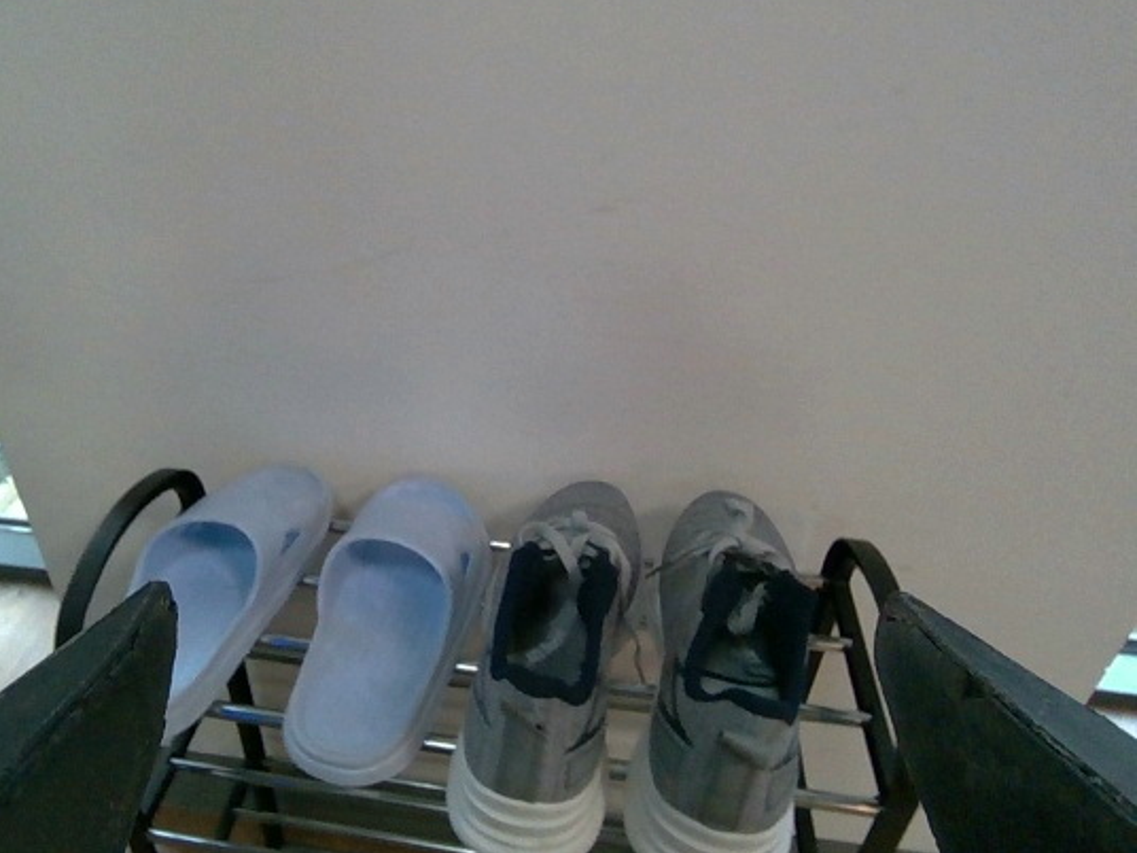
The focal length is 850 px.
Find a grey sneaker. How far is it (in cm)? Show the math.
Pixel: (715, 764)
Opposite edges: (659, 689), (798, 704)
Span in the image = √((798 − 659)² + (704 − 689)²) = 140 px
Actual span ≈ 6.2 cm
Depth = focal length × actual span / span in the image = 850 × 6.2 / 140 = 37.6 cm
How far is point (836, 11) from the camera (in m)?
0.43
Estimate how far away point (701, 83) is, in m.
0.46
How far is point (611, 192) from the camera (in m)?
0.50
